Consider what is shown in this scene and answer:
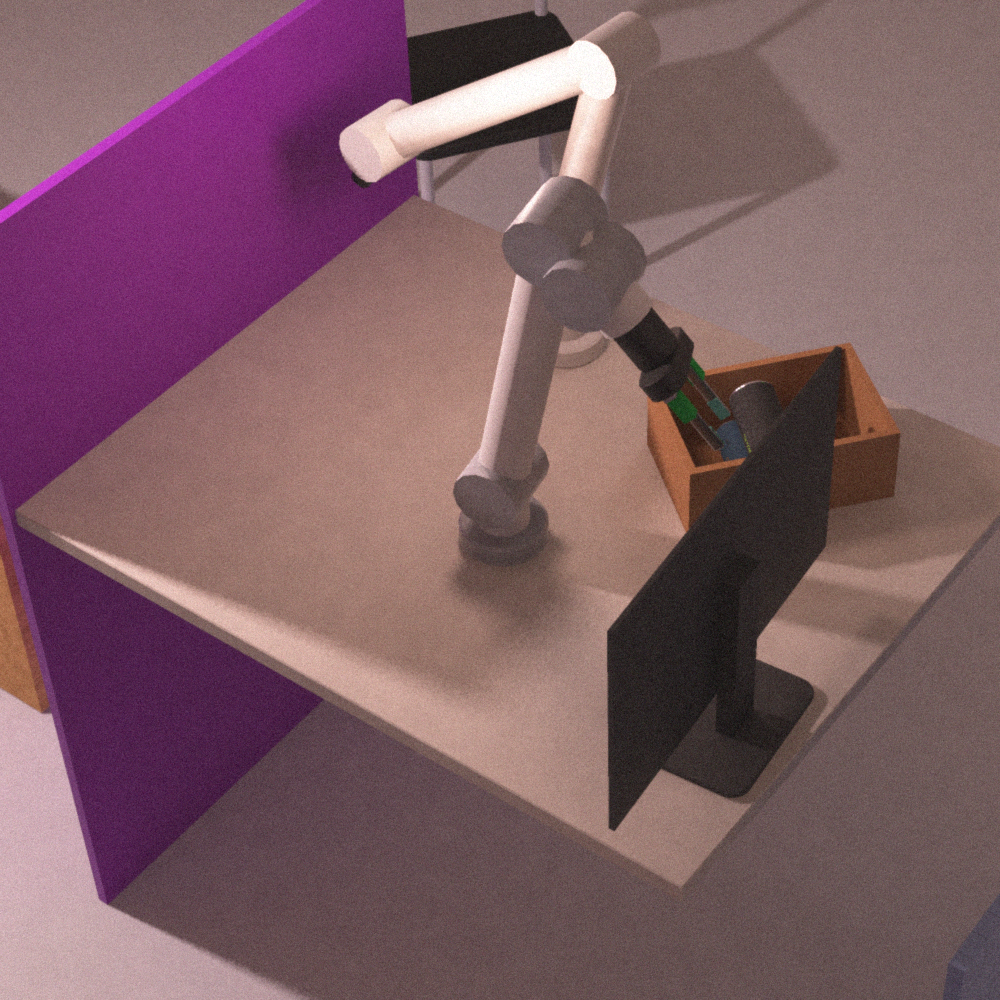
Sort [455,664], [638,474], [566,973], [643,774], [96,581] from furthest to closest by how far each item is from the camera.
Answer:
[566,973]
[96,581]
[638,474]
[455,664]
[643,774]

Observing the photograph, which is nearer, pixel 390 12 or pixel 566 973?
pixel 390 12

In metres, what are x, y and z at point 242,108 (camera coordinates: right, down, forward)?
(-0.371, -0.564, 3.400)

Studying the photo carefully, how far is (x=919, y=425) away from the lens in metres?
3.405

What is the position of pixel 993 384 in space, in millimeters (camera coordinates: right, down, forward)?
(1012, -237, 4843)

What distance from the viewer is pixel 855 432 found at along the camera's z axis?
11.089ft

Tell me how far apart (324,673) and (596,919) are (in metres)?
1.015

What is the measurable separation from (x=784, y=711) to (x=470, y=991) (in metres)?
1.048

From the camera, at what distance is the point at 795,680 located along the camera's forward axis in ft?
9.992

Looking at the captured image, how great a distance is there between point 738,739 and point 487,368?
81.2 centimetres

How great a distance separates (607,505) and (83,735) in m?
0.970

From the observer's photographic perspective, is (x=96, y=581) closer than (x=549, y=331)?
No

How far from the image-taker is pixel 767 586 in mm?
2969

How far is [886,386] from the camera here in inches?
190.98

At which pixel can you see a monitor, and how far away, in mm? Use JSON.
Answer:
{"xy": [717, 614], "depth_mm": 2838}

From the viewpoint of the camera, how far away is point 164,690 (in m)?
3.847

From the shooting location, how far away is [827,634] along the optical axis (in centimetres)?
311.6

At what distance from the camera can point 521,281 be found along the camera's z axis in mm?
2894
